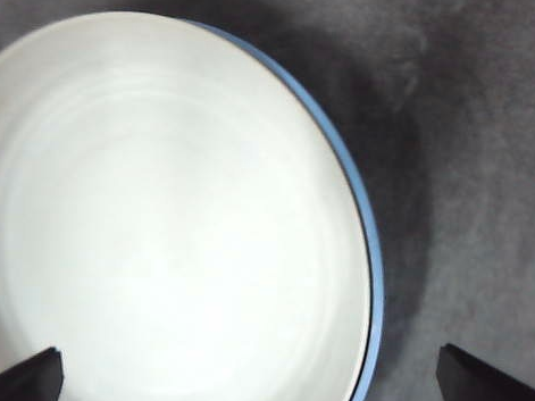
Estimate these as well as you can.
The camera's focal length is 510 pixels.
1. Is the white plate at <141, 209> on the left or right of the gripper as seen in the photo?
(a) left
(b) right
a
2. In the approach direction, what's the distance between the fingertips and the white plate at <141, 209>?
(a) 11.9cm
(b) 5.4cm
a
